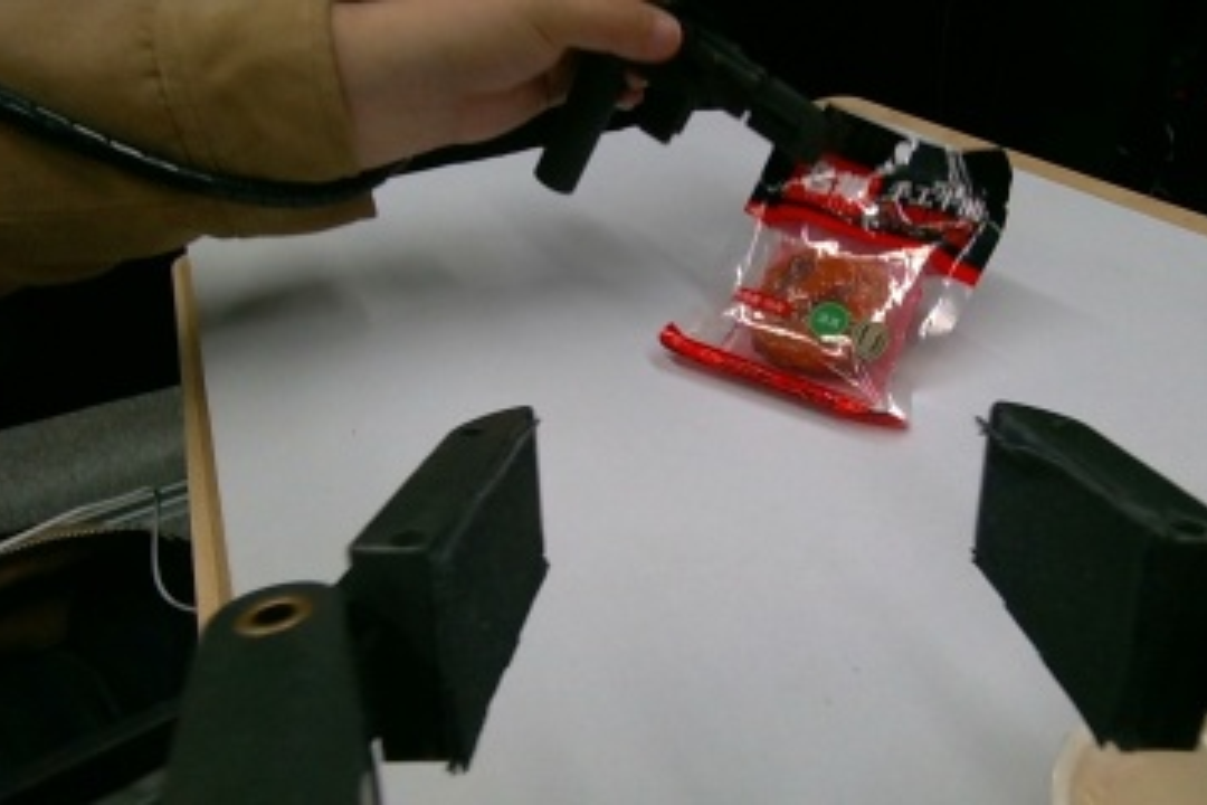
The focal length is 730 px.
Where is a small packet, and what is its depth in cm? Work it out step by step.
Location: (859, 259)
Edges: (745, 204), (957, 313)
Size in pixels = sqrt((957 - 745)**2 + (313 - 204)**2) = 238 px
Real size ~ 11.4 cm
Distance from the camera = focal length * real size / size in pixels = 730 * 11.4 / 238 = 35.0 cm
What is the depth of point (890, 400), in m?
0.306
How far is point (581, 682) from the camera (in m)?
0.212
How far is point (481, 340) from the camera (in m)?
0.357
